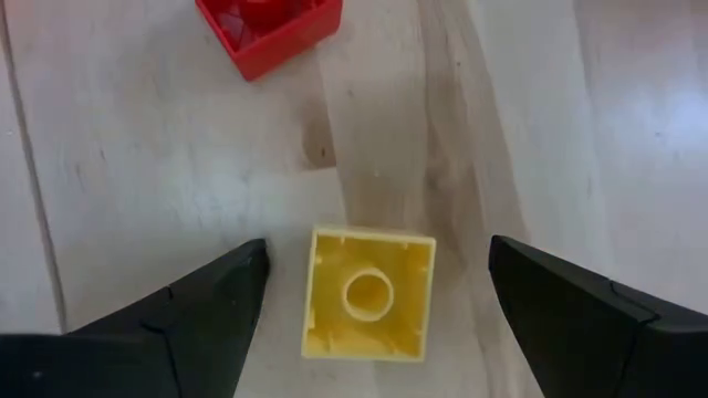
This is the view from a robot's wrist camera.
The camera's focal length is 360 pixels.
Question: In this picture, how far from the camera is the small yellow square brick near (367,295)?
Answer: 3.8 inches from the camera.

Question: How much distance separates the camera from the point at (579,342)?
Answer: The point at (579,342) sits about 2.8 inches away.

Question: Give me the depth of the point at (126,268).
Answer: 4.2 inches or so.

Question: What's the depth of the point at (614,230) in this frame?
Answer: The point at (614,230) sits about 4.9 inches away.

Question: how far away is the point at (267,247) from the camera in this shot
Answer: 4.4 inches or so.

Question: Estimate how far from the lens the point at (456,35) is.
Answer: Depth: 4.6 inches.

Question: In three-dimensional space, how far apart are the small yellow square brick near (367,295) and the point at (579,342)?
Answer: roughly 1.9 inches

